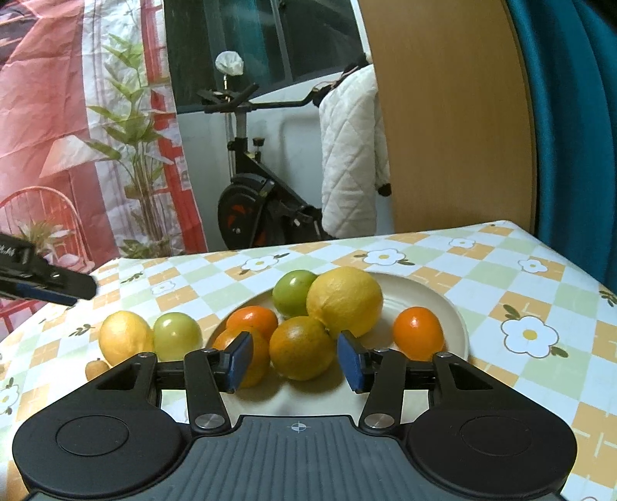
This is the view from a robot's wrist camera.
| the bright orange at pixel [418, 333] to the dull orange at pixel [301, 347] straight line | 77 mm. |
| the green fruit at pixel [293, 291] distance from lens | 244 mm. |
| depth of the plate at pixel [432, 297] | 217 mm. |
